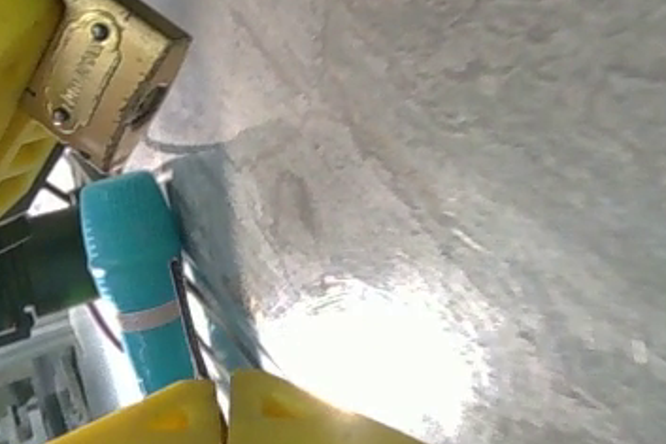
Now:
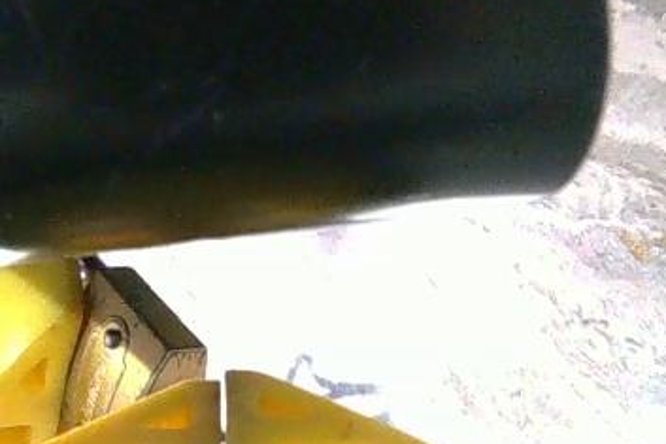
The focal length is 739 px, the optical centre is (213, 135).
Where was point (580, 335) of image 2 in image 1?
out of view
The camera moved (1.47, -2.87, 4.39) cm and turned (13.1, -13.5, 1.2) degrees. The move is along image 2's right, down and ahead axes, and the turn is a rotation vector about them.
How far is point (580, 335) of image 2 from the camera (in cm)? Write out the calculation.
Same point in image 1: out of view, so can't triangulate
Estimated depth ≈ 12.0 cm
